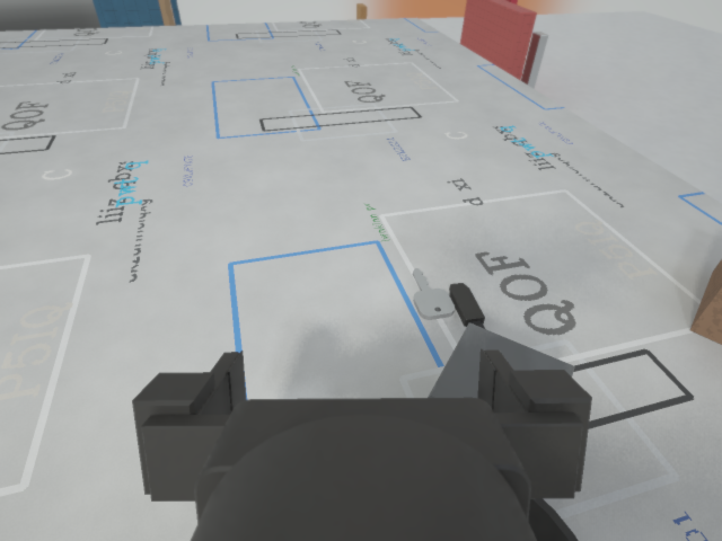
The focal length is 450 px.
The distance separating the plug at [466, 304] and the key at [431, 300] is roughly 2.1 cm.
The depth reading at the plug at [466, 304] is 26.9 cm.
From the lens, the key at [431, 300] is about 27.6 cm away.
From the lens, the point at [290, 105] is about 52.3 cm away.
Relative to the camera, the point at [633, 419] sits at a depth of 22.1 cm.
